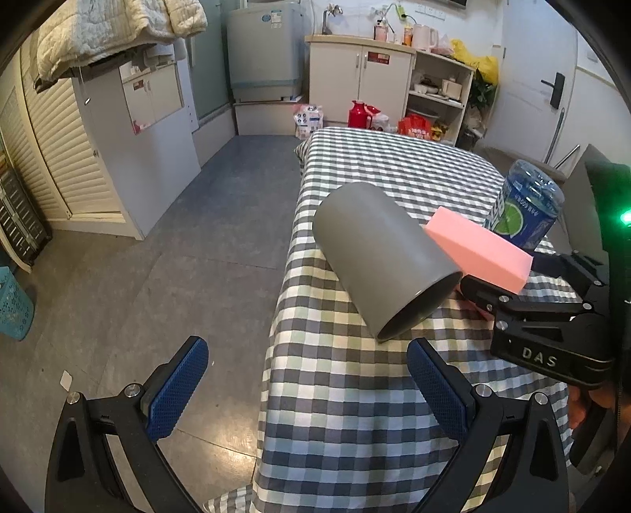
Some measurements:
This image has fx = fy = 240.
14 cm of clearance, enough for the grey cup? yes
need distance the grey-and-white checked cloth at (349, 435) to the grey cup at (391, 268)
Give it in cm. 10.7 cm
